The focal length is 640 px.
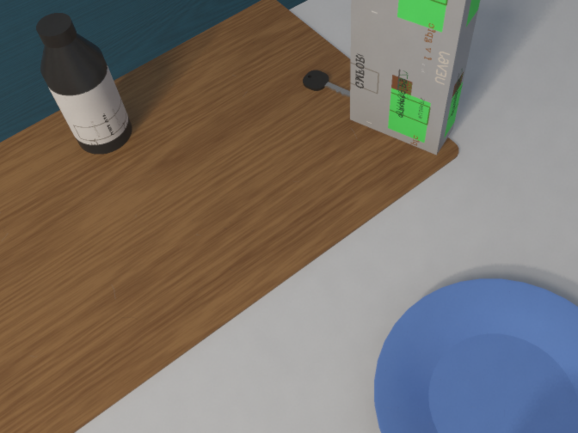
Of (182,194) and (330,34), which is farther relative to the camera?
(330,34)

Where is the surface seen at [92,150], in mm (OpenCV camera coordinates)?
(-196, -66, 647)

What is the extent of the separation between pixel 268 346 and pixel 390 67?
0.263 meters

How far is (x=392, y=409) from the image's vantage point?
47.6cm

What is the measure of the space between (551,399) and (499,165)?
0.227 m

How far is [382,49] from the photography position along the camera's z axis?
553 millimetres

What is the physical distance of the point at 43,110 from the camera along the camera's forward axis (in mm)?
1064

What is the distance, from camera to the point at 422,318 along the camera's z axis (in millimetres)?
514

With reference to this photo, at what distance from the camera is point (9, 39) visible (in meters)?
0.946

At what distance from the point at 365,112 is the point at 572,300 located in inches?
10.02

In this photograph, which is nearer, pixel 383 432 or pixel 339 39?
pixel 383 432

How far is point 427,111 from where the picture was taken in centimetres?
58.0

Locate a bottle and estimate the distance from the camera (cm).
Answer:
[83, 86], 57.6 cm

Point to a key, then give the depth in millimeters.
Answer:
[322, 82], 679 millimeters

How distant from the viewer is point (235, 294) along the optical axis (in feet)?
1.813

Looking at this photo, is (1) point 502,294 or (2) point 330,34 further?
(2) point 330,34

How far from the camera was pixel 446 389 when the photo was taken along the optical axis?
49.2 cm

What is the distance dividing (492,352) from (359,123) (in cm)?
26.2

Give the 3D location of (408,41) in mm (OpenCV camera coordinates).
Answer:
(99, -144, 530)
